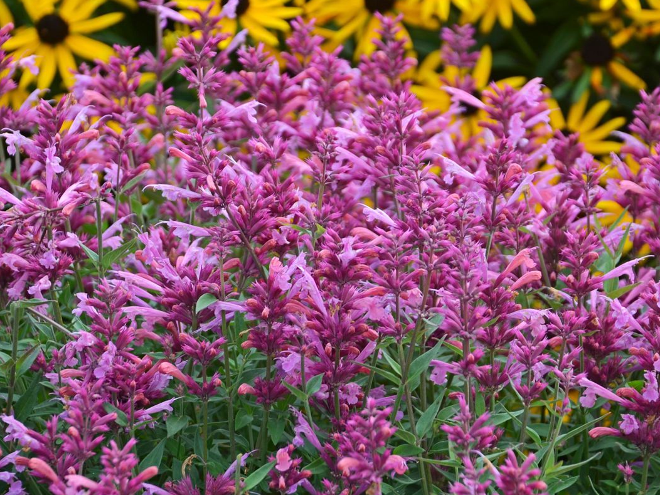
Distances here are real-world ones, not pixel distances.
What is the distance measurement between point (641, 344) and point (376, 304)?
693mm

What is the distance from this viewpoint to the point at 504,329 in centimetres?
240

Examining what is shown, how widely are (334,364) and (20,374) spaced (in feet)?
2.76

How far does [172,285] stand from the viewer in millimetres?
2331

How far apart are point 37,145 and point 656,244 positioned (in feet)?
5.21

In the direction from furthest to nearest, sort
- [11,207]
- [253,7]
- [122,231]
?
[253,7] > [122,231] > [11,207]

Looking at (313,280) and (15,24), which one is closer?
(313,280)

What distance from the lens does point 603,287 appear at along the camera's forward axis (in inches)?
107

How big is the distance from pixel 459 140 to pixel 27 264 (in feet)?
5.82

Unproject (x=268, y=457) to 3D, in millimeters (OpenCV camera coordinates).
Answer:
(-139, 472, 2435)

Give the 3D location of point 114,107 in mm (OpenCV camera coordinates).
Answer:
(-623, -405, 3191)

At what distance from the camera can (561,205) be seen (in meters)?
2.86

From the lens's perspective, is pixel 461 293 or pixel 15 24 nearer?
pixel 461 293

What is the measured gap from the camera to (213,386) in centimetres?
231

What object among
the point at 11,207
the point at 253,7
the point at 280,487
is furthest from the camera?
the point at 253,7

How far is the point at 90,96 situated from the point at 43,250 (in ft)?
2.67

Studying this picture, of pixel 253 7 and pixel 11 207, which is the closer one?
pixel 11 207

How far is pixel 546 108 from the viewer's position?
330 centimetres

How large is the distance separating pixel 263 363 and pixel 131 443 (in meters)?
0.76

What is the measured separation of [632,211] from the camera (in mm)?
3024

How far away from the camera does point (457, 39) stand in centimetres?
398

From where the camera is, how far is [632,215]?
3130 millimetres

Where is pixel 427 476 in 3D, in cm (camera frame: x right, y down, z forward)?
(21, 50, 236)
